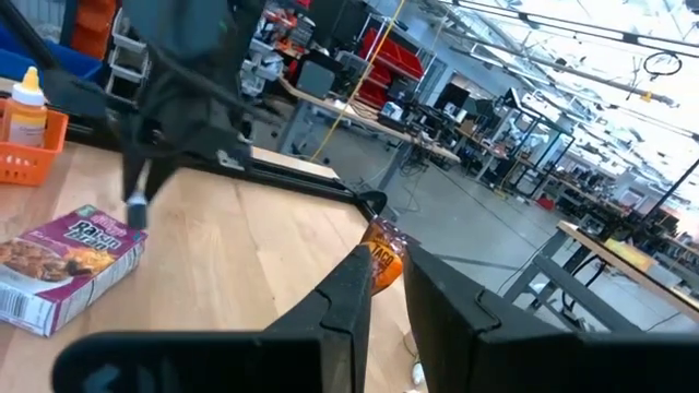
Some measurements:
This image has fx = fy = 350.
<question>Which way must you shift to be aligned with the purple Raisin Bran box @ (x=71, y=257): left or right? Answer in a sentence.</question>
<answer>Compared with the jaws, the purple Raisin Bran box @ (x=71, y=257) is off to the left.</answer>
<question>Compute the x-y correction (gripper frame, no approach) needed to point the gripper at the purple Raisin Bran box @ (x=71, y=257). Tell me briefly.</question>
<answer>The gripper should go 256 millimetres left and 100 millimetres down.</answer>
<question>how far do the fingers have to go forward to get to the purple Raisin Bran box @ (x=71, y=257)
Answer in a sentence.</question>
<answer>Only counting the approach direction, the purple Raisin Bran box @ (x=71, y=257) is forward of the fingertip plane by 172 millimetres.</answer>
